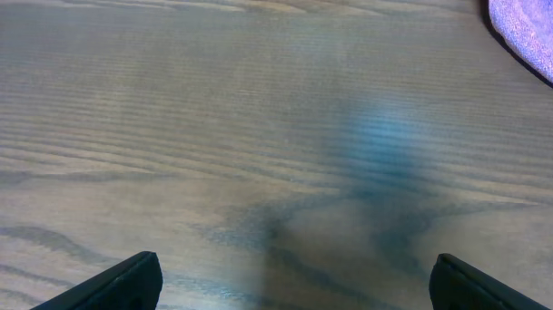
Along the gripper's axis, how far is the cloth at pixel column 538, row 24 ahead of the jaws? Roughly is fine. 21 centimeters
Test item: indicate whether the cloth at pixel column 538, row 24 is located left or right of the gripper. Right
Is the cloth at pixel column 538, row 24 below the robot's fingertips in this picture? No
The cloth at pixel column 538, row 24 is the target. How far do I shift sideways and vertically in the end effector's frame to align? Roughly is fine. 21 centimeters to the right; 7 centimeters up
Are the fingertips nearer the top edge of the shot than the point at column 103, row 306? Yes
